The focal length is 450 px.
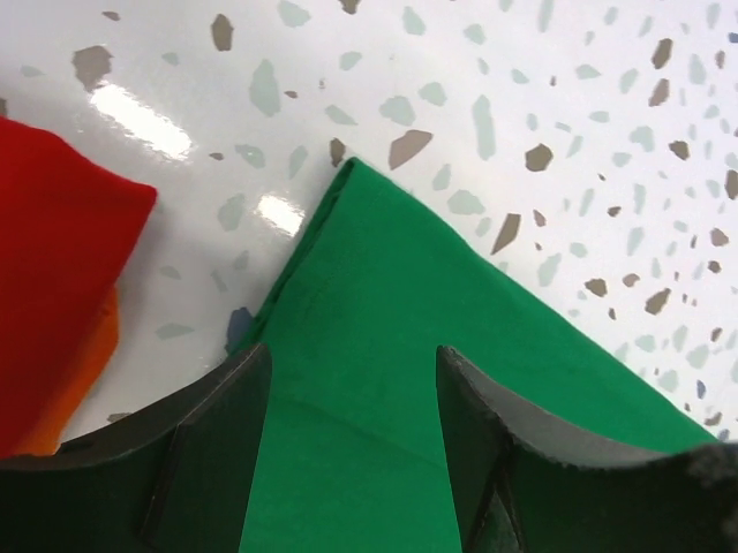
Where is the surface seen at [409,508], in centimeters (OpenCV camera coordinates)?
(1.8, 12.6, 24.5)

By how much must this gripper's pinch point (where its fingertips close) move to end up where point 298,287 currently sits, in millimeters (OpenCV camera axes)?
(-27, -21, 53)

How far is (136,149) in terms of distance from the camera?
0.574 feet

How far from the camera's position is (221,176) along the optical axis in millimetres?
188

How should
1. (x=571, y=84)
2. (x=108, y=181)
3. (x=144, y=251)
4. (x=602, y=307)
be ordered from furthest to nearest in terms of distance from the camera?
(x=602, y=307) > (x=571, y=84) > (x=144, y=251) > (x=108, y=181)

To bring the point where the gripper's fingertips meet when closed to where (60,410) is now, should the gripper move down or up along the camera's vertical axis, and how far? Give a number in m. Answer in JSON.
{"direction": "down", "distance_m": 0.020}

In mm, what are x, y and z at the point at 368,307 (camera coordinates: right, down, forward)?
(-4, 13, 217)

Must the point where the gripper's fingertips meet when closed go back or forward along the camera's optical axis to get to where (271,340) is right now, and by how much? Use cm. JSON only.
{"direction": "forward", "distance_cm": 5.0}

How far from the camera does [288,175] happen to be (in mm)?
199

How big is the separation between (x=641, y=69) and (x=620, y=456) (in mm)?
284

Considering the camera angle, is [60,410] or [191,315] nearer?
[60,410]

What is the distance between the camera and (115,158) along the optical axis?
6.81 inches

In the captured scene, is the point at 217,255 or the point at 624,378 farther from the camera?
the point at 624,378

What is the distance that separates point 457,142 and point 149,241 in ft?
0.495

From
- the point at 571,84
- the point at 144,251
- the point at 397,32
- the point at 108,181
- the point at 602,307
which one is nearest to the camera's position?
the point at 108,181

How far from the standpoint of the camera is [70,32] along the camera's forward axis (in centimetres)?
16.2

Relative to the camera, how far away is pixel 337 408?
8.58 inches

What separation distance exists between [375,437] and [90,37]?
0.211 meters

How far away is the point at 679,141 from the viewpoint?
287 millimetres

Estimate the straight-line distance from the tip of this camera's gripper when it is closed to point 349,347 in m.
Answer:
0.068

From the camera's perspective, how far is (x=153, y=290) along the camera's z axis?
185mm

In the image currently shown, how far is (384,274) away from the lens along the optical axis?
0.713ft

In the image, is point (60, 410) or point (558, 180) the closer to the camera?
point (60, 410)

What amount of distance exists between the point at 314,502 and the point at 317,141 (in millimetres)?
174

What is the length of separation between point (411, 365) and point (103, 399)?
139 mm

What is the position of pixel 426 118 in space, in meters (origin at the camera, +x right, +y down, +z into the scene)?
(0.024, -0.079, 0.219)

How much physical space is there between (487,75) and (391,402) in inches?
6.86
